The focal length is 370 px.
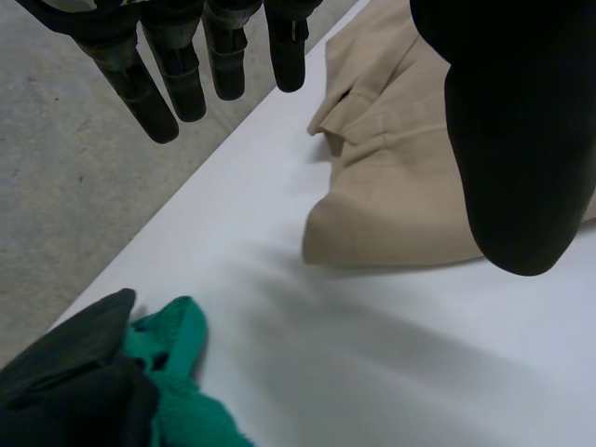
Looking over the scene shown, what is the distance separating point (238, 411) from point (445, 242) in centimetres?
14.4

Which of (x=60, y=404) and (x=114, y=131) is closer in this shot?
(x=60, y=404)

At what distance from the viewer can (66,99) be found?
0.44 meters

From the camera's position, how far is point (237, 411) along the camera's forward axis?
0.659 ft

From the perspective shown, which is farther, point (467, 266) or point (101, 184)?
point (101, 184)

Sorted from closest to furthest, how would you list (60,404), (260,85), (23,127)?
(60,404), (23,127), (260,85)

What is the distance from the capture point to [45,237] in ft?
1.48

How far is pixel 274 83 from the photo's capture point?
24.64 inches

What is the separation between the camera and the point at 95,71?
1.503ft

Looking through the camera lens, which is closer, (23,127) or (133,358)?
(133,358)

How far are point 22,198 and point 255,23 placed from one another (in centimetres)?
42.4

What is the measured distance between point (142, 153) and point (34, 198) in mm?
142

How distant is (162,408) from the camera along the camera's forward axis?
0.18m

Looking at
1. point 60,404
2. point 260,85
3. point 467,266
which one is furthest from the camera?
point 260,85

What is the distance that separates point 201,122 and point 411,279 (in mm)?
454

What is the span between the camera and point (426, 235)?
0.19 m

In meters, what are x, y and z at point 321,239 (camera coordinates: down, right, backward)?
(0.008, 0.014, -0.228)

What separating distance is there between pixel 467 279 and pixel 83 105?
1.583ft

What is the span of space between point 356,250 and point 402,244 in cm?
2.8

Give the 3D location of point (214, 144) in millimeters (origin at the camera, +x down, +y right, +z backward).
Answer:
(-128, -132, -572)

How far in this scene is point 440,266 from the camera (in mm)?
196

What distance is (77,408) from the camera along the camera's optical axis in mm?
143

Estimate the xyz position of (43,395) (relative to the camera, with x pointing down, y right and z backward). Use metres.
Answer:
(0.063, -0.095, -0.134)
